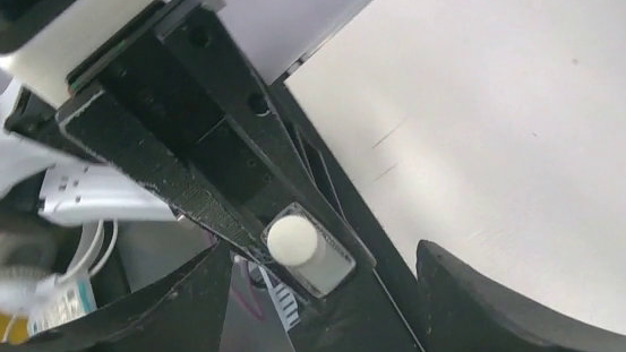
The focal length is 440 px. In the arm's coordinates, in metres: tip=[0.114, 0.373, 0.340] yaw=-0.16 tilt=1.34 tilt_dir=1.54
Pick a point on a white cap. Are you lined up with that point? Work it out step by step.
White cap: at (294, 241)
Spot straight below the gripper: (503, 343)
Offset right in the image: about -0.008 m
Offset up in the image: about 0.003 m
Image right, in the arm's axes = (cos(yaw), sin(yaw)) = (cos(-0.16), sin(-0.16)) = (0.987, -0.159)
Image up, in the arm's axes = (-sin(yaw), cos(yaw)) = (0.159, 0.987)
Move = offset right * image right + offset up * image up = -0.008 * (0.987, -0.159) + 0.003 * (0.159, 0.987) = (-0.007, 0.004) m
New position = tip + move = (0.114, 0.373) + (-0.007, 0.004) = (0.107, 0.377) m
Length of the move = sqrt((-0.007)^2 + 0.004^2) = 0.008 m
Lined up (within 0.02 m)? 0.008 < 0.02, so yes
